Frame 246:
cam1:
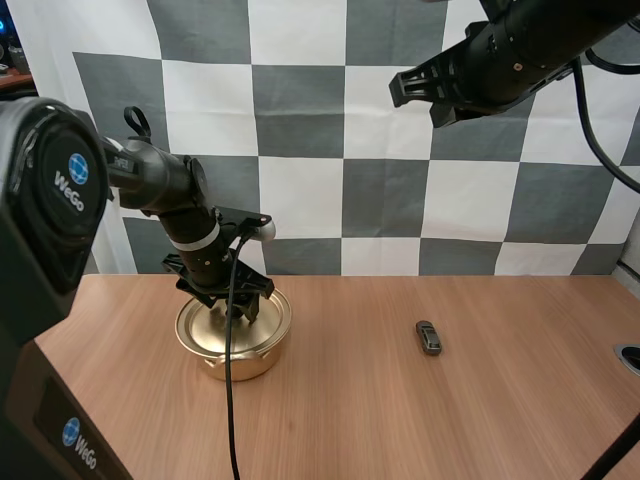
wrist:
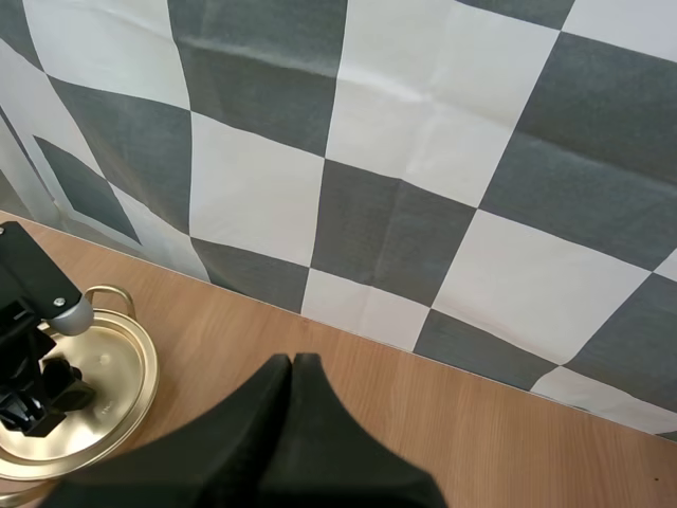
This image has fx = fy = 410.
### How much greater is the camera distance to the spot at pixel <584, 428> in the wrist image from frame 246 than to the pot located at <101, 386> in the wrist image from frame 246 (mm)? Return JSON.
{"value_mm": 86}

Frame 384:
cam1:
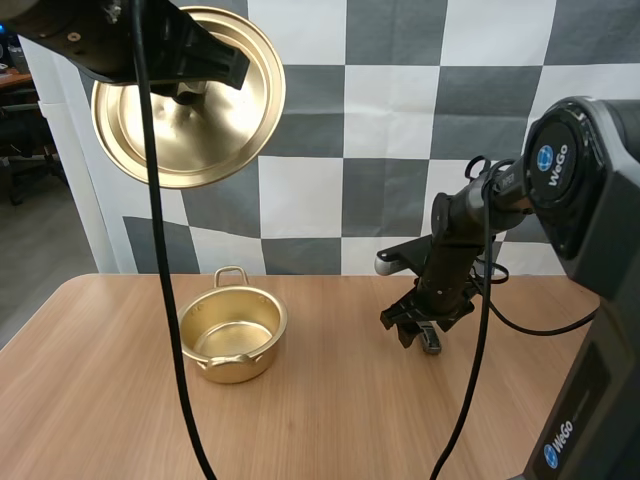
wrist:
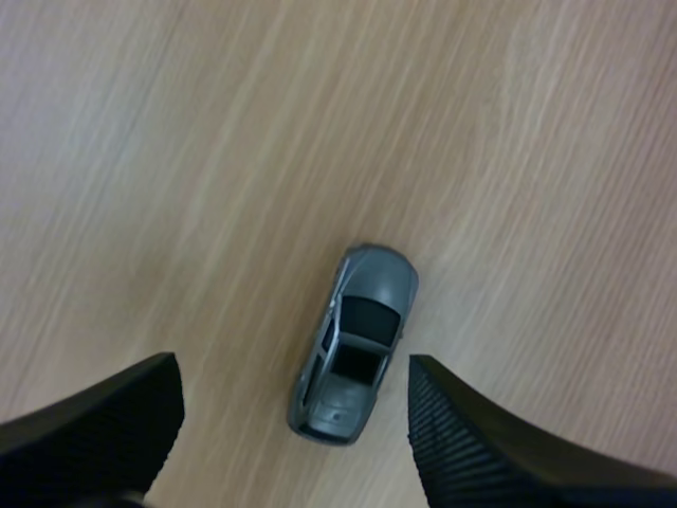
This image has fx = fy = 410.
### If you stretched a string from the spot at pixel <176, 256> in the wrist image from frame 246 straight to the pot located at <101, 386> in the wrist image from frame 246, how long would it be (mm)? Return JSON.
{"value_mm": 207}

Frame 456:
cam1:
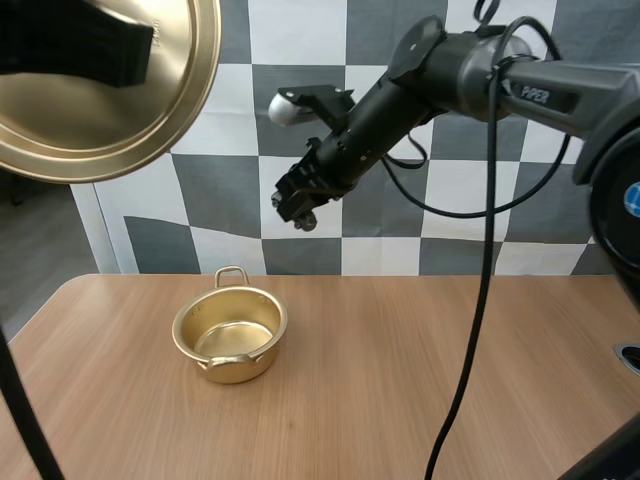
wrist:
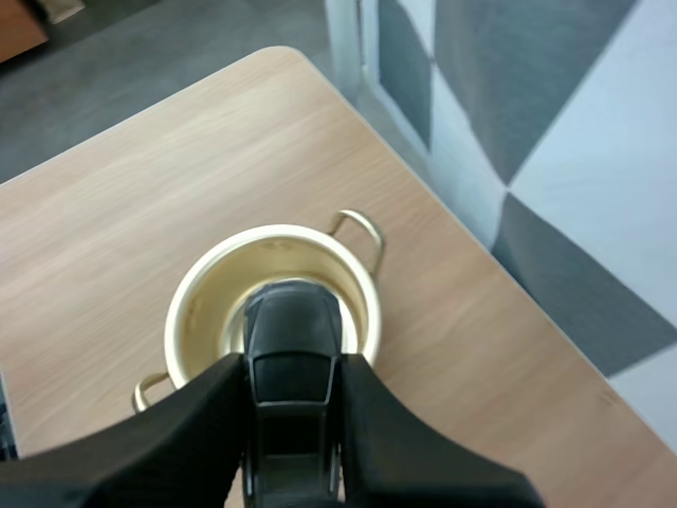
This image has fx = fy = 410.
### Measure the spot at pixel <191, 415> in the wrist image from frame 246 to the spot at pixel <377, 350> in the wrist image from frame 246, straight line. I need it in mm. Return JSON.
{"value_mm": 231}

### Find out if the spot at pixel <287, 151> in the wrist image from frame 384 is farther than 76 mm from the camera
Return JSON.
{"value": true}

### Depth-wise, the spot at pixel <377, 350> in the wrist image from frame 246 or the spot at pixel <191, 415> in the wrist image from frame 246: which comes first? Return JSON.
{"value": "spot at pixel <191, 415> in the wrist image from frame 246"}

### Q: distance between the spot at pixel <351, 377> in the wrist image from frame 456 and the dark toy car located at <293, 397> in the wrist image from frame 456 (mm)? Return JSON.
{"value_mm": 16}

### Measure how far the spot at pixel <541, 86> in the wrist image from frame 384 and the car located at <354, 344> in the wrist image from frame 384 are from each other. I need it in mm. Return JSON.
{"value_mm": 108}

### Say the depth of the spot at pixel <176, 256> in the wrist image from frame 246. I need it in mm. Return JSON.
{"value_mm": 567}

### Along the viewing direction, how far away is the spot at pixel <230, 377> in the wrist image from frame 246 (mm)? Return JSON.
{"value_mm": 487}

